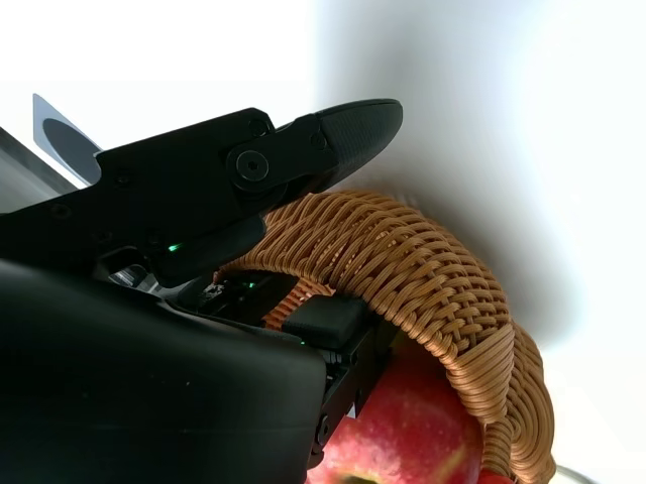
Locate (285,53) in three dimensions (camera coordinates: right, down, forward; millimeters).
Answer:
(-17, -80, 166)

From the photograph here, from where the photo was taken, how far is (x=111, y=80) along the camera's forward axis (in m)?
0.227

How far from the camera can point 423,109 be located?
159mm

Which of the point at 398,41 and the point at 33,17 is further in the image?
the point at 33,17

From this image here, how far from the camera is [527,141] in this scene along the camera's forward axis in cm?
15.1

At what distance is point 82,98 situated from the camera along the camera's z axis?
0.254 m

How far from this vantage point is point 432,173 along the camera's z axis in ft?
0.588

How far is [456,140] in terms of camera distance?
16.3 centimetres

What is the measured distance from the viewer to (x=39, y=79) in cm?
26.0

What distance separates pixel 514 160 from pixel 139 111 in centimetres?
20.9

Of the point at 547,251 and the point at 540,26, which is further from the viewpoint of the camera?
the point at 547,251

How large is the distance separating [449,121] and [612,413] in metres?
0.238

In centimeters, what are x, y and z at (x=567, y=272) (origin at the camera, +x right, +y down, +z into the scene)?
(11.6, 1.3, 18.8)

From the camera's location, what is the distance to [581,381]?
251mm

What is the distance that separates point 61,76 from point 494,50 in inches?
9.91

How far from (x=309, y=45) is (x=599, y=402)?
0.282m

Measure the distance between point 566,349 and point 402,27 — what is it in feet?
0.667

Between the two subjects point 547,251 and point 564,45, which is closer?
point 564,45

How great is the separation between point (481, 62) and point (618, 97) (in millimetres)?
44

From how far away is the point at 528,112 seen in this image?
143 millimetres

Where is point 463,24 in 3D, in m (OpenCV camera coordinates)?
(0.046, -0.073, 0.131)
